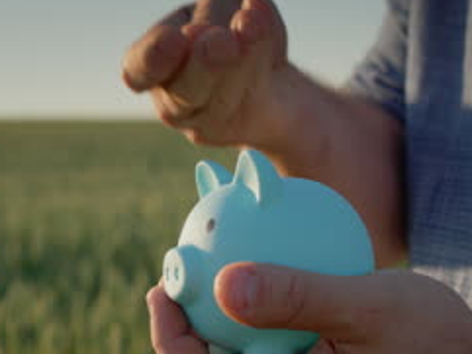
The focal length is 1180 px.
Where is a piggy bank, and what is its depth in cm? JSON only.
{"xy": [259, 237], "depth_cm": 44.3}
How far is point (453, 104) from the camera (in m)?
0.57
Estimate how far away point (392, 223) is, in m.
0.63
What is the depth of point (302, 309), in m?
0.40
